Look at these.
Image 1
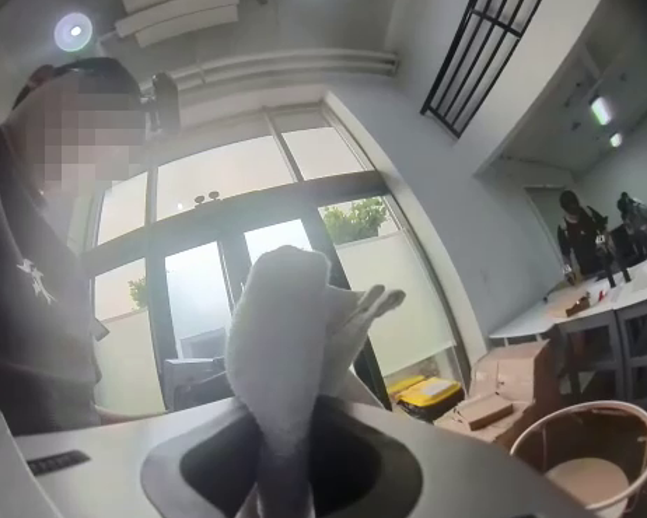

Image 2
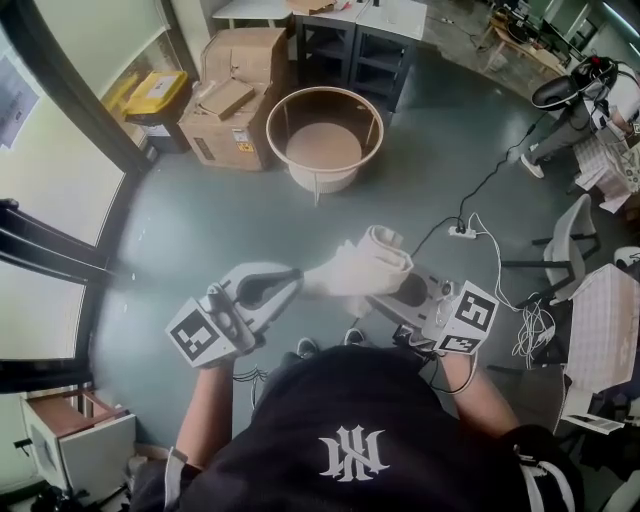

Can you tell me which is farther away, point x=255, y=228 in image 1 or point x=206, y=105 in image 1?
Point x=206, y=105 in image 1
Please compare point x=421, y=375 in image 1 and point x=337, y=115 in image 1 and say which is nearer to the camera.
Point x=421, y=375 in image 1
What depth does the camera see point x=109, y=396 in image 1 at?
1.09 m
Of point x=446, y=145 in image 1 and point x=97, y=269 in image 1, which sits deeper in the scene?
Point x=446, y=145 in image 1
